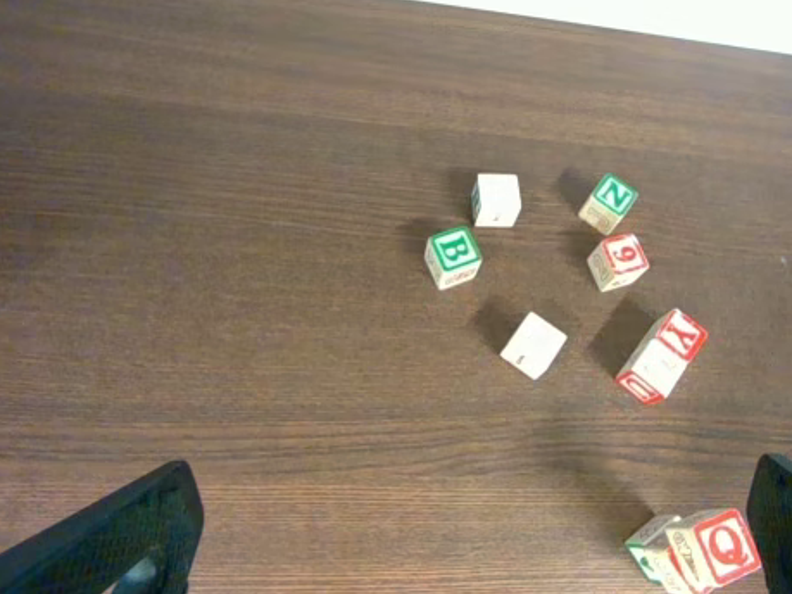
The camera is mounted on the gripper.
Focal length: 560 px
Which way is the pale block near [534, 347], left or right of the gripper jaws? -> Right
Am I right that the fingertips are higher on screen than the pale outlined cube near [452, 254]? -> No
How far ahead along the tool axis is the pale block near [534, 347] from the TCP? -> 9.9 inches
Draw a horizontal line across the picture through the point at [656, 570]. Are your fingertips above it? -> Yes
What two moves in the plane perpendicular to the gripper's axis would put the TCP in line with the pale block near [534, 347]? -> Right 1.4 inches, down 5.1 inches
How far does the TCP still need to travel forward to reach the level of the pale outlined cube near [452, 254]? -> 11.6 inches
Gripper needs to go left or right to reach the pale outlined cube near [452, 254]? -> Left
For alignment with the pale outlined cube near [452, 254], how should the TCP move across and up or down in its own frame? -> Left 0.8 inches, down 3.1 inches
